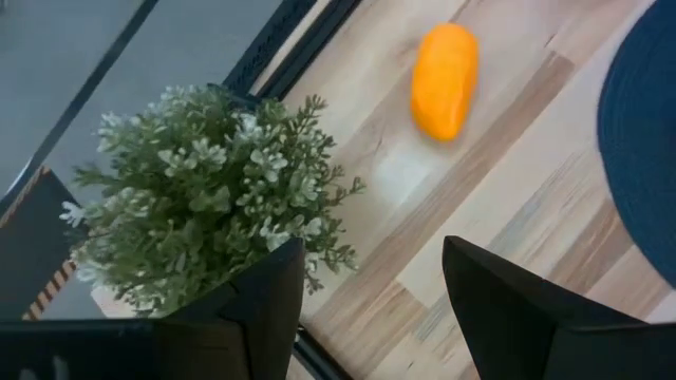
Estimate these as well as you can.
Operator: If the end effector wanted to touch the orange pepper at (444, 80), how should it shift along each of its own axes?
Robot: right 8.1 centimetres, up 4.6 centimetres, forward 22.5 centimetres
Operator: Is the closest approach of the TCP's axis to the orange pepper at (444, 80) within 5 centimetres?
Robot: no
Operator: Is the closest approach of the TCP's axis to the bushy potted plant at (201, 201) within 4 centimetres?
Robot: no
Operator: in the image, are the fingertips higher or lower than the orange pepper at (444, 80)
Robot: lower
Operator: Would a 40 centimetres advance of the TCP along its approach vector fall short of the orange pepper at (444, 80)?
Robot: no
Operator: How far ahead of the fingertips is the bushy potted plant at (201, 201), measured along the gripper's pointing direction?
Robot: 7.2 centimetres
